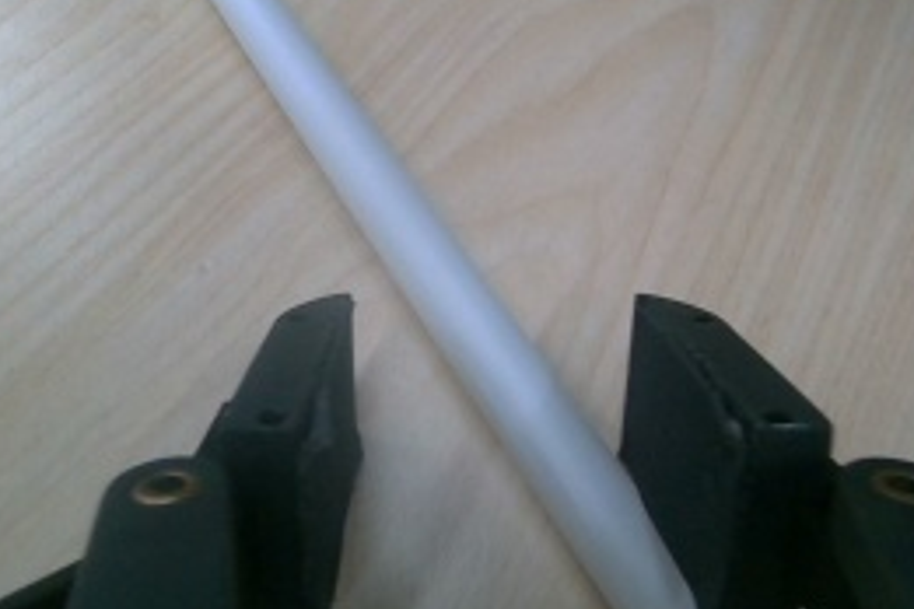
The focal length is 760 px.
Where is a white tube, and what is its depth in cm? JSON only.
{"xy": [576, 477], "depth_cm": 10.3}
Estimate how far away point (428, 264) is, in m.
0.12
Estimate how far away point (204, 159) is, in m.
0.13
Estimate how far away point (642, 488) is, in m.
0.09
